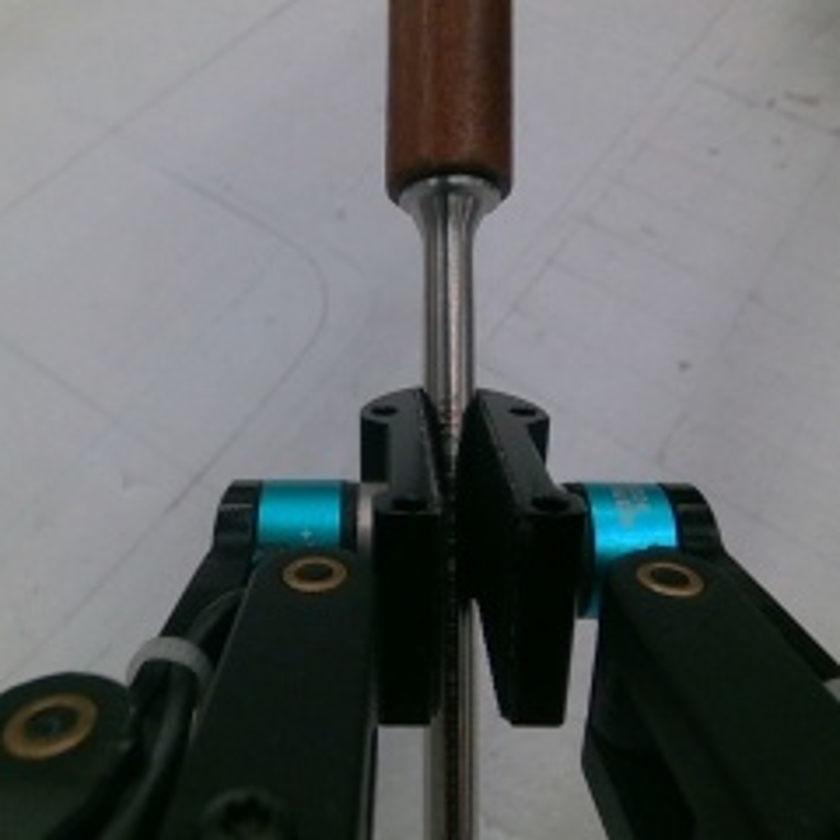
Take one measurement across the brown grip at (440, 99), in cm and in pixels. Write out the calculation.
Actual span ≈ 1.6 cm
Edge pixels: (390, 99), (509, 99)
Span in the image = 509 − 390 = 119 px
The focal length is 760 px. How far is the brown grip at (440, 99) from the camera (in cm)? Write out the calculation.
Distance from the camera = focal length × actual span ÷ span in the image = 760 × 1.6 ÷ 119 = 10.2 cm
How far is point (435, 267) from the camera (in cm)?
10.4
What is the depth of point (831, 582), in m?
0.157
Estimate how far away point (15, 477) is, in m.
0.168
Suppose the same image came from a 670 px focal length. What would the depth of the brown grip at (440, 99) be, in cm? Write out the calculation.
Distance from the camera = focal length × actual span ÷ span in the image = 670 × 1.6 ÷ 119 = 9.0 cm
